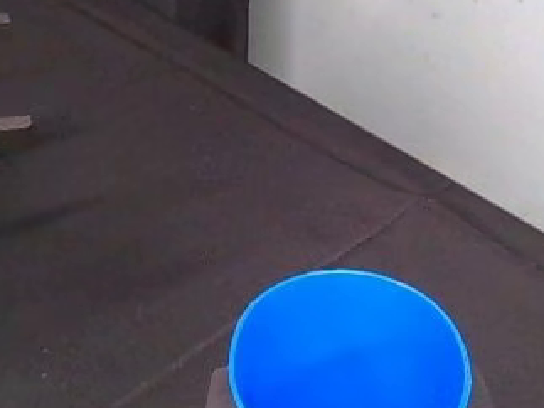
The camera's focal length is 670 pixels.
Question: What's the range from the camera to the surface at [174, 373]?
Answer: Approximately 346 millimeters.

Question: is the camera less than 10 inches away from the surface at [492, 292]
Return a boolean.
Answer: False

